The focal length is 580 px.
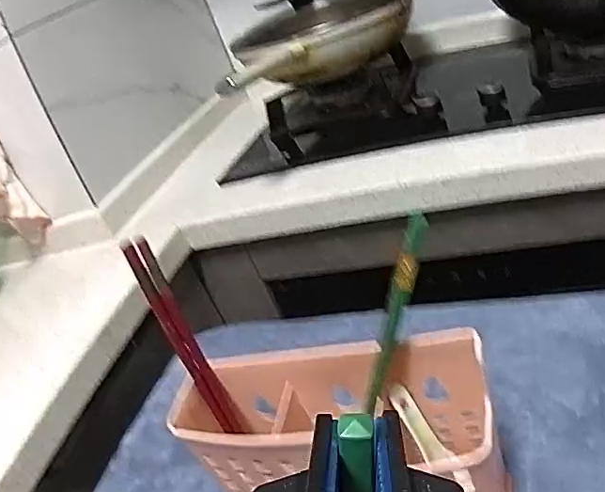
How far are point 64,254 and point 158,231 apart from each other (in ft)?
0.670

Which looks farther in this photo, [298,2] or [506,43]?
[506,43]

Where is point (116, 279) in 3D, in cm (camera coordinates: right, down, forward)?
(-25.2, 4.2, 75.7)

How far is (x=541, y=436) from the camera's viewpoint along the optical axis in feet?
1.285

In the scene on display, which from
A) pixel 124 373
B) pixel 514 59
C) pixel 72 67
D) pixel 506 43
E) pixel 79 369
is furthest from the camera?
pixel 506 43

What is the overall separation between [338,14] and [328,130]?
186 mm

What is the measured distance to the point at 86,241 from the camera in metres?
0.900

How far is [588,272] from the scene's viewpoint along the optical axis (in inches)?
27.14

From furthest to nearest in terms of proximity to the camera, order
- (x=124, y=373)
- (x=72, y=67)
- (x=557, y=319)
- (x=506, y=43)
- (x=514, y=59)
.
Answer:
1. (x=506, y=43)
2. (x=514, y=59)
3. (x=72, y=67)
4. (x=124, y=373)
5. (x=557, y=319)

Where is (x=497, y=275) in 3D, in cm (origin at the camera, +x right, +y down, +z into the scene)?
(25.5, 3.6, 73.5)

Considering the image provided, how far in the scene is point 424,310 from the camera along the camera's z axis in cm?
56.1

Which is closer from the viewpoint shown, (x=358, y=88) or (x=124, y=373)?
(x=124, y=373)

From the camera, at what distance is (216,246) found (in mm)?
840

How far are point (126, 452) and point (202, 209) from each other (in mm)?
392

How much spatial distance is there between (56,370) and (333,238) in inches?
15.34

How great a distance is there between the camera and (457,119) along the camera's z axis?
77.7 cm

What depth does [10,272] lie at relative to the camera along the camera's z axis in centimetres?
96.9

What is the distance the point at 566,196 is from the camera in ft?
2.087

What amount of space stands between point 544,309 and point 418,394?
219 millimetres

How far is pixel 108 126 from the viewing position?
2.998ft

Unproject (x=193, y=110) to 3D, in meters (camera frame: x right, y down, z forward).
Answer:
(-0.222, -0.272, 1.141)

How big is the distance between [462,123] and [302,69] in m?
0.257

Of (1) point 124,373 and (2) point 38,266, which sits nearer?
(1) point 124,373
